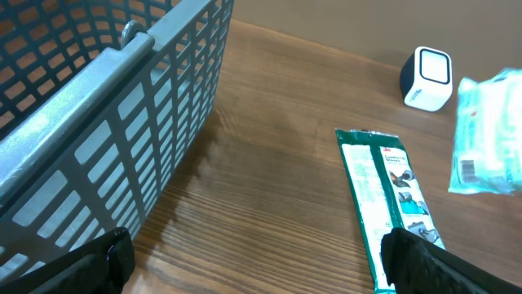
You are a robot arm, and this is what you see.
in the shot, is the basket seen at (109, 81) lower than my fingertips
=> no
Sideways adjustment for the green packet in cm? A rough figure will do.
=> right 21
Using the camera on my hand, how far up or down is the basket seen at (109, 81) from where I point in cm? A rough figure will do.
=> up 4
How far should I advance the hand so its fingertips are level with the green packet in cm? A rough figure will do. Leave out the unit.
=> 28
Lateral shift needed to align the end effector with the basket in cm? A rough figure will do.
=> left 7
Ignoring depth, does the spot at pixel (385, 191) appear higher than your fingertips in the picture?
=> yes
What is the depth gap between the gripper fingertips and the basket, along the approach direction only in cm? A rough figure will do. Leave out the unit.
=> 6
